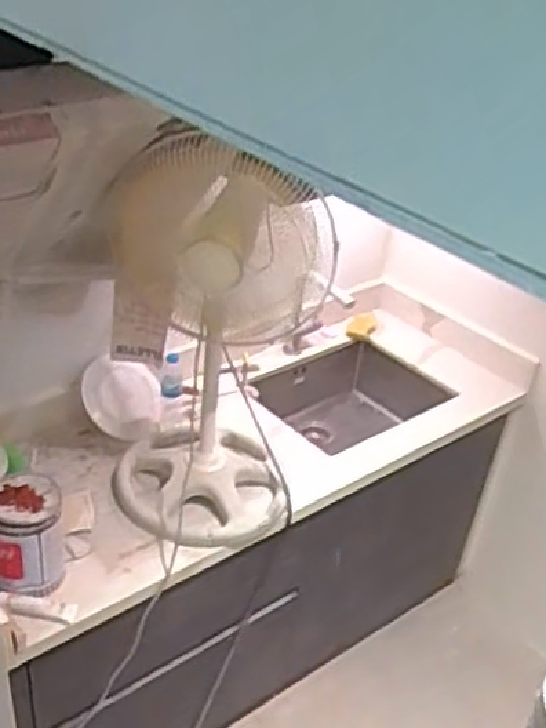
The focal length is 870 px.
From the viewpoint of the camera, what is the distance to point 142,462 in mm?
2052

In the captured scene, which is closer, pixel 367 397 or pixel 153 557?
pixel 153 557

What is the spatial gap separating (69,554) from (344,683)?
1221 mm

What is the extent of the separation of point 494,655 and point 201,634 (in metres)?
1.066

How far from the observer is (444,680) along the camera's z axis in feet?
8.590

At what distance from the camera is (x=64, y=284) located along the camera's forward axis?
5.943ft

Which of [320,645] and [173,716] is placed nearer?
[173,716]

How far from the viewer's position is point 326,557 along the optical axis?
88.44 inches

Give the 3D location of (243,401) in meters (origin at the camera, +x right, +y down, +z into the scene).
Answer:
(-0.084, 0.110, 2.447)

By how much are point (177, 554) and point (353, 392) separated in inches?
42.05

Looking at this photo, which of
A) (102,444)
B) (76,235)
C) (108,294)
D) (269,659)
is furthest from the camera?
(269,659)

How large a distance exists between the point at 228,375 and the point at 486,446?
2.776 feet

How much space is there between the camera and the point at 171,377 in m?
2.164

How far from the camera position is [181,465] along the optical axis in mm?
2019

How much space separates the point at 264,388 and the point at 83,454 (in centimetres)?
72.1

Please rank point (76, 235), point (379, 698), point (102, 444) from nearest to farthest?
point (76, 235) → point (102, 444) → point (379, 698)

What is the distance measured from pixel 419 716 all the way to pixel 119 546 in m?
1.242

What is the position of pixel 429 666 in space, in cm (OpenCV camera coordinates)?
(48.9, 94.6, 265.0)

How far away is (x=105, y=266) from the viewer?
1885 mm

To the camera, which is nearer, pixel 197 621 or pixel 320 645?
pixel 197 621

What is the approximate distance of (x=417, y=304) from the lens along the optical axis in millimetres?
2813

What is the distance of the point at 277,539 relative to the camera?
6.783ft

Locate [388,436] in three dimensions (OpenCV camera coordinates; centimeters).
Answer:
(31.6, 20.3, 239.2)
